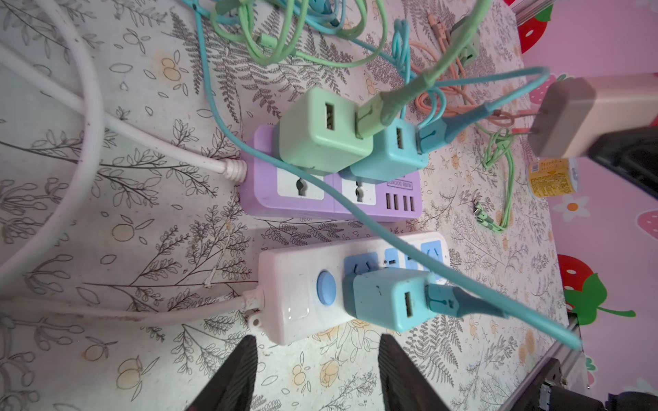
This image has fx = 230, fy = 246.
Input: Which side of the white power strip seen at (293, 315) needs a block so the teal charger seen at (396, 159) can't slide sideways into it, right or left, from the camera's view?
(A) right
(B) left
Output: (A)
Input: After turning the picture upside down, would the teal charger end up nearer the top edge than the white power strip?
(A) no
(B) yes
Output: (A)
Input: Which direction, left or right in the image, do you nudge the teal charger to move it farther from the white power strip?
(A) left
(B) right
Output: (B)
